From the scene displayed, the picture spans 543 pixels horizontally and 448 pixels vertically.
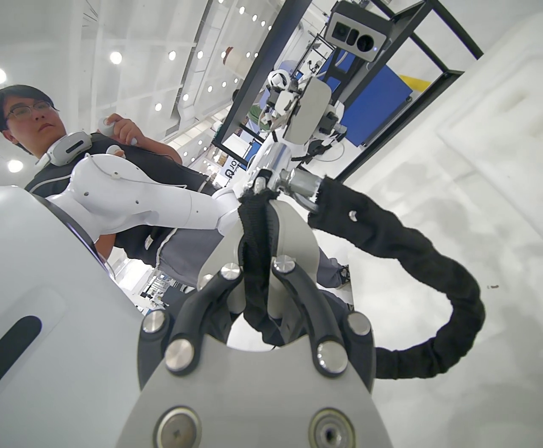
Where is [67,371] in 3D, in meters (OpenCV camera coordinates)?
(-0.198, 0.155, 0.182)

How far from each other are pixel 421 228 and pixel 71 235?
1.746 feet

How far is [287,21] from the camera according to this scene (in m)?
0.660

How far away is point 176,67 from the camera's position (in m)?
4.646

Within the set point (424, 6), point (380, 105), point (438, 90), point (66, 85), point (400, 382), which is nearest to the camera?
point (400, 382)

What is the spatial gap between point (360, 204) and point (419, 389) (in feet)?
0.934

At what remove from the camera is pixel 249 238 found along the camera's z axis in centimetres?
10.4

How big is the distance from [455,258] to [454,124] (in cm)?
25.7

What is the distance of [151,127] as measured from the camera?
17.654 ft

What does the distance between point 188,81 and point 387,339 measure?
6.546 m

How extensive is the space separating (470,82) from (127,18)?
4.734 meters

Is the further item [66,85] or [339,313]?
[66,85]

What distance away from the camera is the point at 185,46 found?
4452 mm

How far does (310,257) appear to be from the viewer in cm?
9.6

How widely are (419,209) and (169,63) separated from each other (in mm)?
5850

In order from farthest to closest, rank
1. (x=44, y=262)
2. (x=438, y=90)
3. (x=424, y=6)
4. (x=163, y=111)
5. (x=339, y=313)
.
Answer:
1. (x=163, y=111)
2. (x=438, y=90)
3. (x=424, y=6)
4. (x=44, y=262)
5. (x=339, y=313)

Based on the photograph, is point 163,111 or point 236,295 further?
point 163,111

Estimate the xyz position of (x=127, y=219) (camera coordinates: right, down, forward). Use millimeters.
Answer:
(-246, 7, 355)

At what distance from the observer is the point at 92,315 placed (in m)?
0.217

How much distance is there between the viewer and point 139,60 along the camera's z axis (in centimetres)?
374.3

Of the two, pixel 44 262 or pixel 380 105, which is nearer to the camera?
pixel 44 262

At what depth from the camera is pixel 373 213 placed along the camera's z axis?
4.84 inches

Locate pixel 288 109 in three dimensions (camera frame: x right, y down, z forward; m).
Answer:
(0.020, -0.100, 0.187)
